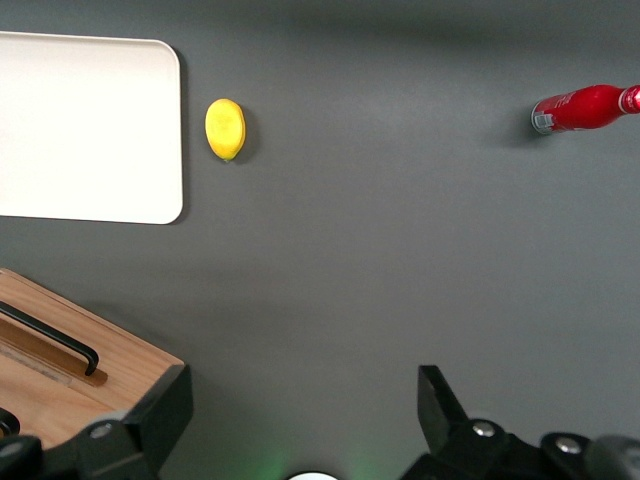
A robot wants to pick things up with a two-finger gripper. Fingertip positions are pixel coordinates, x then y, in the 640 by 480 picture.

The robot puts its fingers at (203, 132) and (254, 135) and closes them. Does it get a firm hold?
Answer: Yes

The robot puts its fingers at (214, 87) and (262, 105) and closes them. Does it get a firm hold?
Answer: No

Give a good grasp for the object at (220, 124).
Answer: [[204, 130], [253, 131]]

